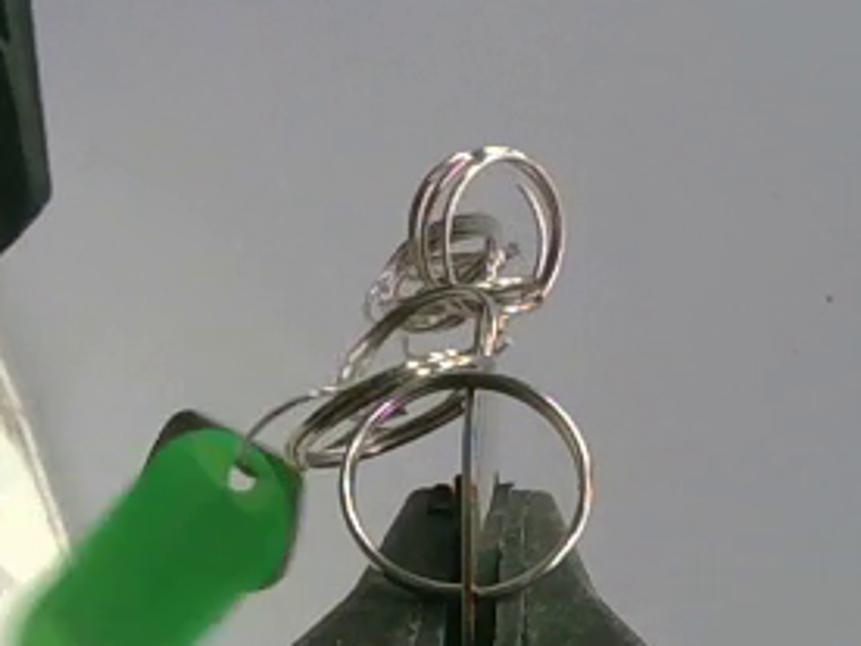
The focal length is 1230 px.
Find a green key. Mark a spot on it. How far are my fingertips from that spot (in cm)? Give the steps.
Where the fingertips would meet: pixel (494, 522), depth ≈ 14.9 cm
Green key: pixel (204, 532), depth ≈ 15.6 cm
Ahead = object depth - fingertip depth = 15.6 - 14.9 = 0.7 cm
Right of the fingertips ≈ -3.7 cm
Down from the fingertips ≈ 0.2 cm
Straight-line distance = √(ahead² + right² + down²) = √(0.7² + (-3.7)² + 0.2²) = 3.8 cm
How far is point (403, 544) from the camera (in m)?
0.120
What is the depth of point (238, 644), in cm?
75.9
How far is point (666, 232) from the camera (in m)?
0.674
